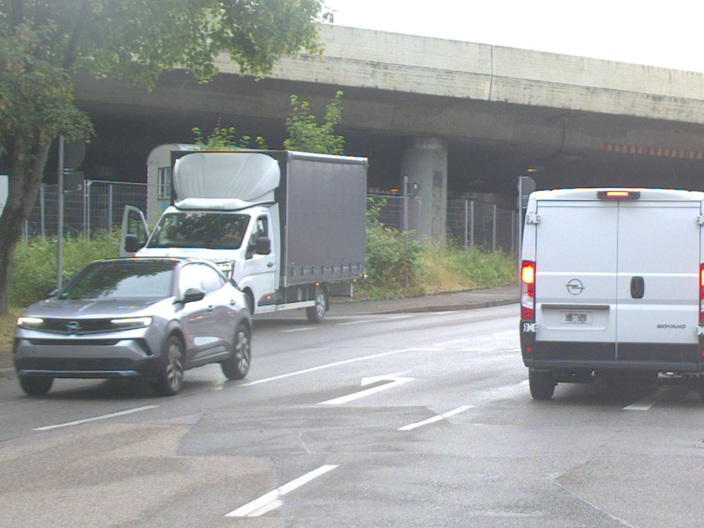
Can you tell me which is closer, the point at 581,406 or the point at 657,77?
the point at 581,406

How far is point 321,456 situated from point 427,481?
1.80 meters

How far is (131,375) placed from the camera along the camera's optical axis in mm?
22690

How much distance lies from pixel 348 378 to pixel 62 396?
4.04 metres

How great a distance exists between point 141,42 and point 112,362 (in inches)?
571

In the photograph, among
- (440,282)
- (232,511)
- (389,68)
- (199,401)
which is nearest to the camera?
(232,511)

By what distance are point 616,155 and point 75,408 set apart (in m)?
53.7

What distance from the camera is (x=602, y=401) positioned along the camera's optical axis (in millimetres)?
21762

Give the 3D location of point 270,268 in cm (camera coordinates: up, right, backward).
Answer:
(-8, -144, -3609)

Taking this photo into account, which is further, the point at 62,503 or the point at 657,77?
the point at 657,77

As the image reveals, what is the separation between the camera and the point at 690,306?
2031 centimetres

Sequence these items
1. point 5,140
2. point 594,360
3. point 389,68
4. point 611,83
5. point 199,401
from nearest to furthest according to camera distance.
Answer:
1. point 594,360
2. point 199,401
3. point 5,140
4. point 389,68
5. point 611,83

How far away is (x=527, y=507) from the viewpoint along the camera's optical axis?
1287 cm

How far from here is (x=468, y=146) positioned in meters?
71.4

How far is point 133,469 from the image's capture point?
49.0ft

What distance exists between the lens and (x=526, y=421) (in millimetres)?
19310

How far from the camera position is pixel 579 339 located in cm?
2059

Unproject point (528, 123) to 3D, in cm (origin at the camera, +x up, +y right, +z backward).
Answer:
(464, 586, -6775)

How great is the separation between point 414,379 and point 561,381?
416 centimetres

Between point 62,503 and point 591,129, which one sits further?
point 591,129

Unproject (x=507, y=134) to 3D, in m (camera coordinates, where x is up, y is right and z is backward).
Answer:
(4.24, 5.12, -67.29)

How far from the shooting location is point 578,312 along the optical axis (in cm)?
2055

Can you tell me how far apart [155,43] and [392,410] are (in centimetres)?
1679
